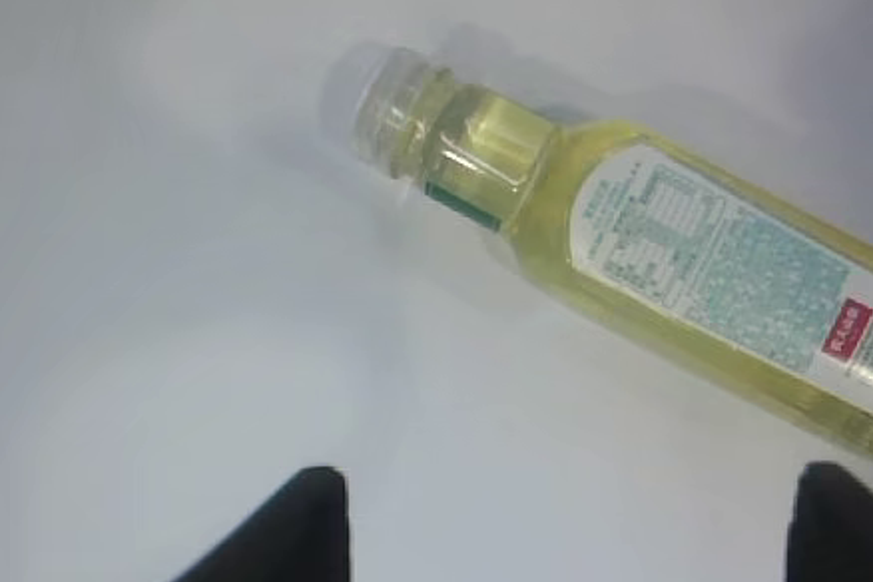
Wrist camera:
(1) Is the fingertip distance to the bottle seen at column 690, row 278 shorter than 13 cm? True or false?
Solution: False
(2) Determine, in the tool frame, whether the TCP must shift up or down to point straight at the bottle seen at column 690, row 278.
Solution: Down
